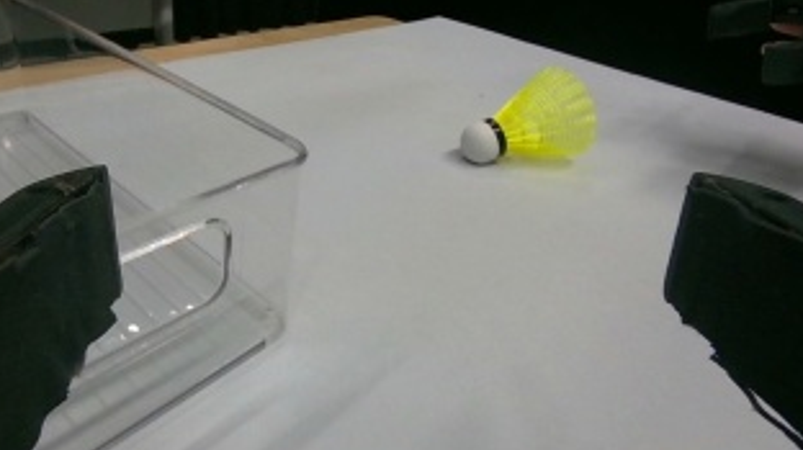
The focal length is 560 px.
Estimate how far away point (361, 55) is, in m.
0.549
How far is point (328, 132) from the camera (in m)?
0.386
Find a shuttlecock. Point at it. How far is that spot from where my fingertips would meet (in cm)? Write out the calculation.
Where the fingertips would meet: pixel (387, 207), depth: about 11.4 cm
Shuttlecock: pixel (541, 124), depth: about 36.2 cm
Forward = object depth - fingertip depth = 36.2 - 11.4 = 24.8 cm
Right of the fingertips: about 12.1 cm
Down from the fingertips: about -3.7 cm
Straight-line distance = sqrt(forward^2 + right^2 + down^2) = sqrt(24.8^2 + 12.1^2 + (-3.7)^2) = 27.8 cm
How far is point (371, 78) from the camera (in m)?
0.492
